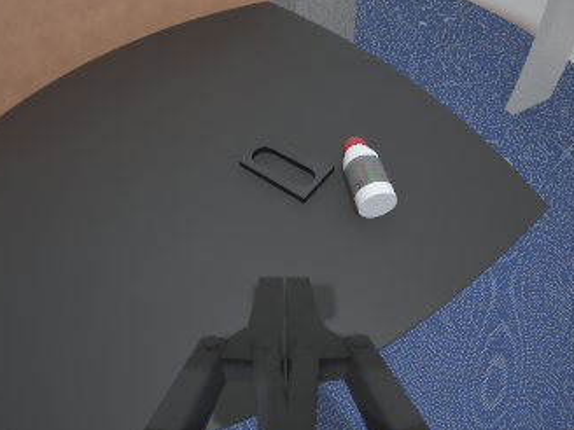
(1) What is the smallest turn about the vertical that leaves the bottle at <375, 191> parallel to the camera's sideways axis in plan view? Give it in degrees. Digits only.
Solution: 82
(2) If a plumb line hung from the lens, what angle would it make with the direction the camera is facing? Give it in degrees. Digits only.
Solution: 34
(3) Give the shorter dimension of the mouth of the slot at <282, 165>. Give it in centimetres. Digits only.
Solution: 3
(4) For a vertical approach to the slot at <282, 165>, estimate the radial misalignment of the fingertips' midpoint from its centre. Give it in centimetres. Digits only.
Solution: 21
